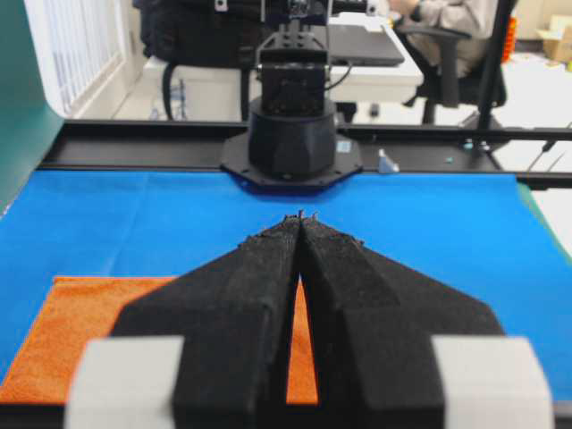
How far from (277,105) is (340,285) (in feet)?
2.275

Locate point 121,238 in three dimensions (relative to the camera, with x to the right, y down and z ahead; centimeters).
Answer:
(-19.2, 3.4, 71.2)

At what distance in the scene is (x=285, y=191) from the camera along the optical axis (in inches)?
31.94

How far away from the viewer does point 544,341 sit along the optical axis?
0.553 m

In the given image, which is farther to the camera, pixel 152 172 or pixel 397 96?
pixel 397 96

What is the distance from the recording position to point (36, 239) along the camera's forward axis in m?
0.705

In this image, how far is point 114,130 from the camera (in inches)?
38.81

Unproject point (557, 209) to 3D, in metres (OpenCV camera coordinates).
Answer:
(0.389, -0.002, 0.783)

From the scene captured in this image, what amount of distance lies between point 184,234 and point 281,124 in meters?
0.196

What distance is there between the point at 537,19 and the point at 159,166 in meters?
4.843

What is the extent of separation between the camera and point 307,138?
2.552ft

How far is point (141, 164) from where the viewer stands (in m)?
0.887

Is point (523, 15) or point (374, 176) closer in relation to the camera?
point (374, 176)

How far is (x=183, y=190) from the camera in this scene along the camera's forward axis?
81.8 cm

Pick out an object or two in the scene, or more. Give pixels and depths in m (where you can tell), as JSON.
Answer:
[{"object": "towel", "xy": [99, 332]}, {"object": "blue cloth", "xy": [429, 224], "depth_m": 0.743}]

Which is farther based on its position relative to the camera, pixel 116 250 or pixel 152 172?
pixel 152 172

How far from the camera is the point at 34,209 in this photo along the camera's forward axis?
768mm

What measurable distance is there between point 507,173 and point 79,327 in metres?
0.650
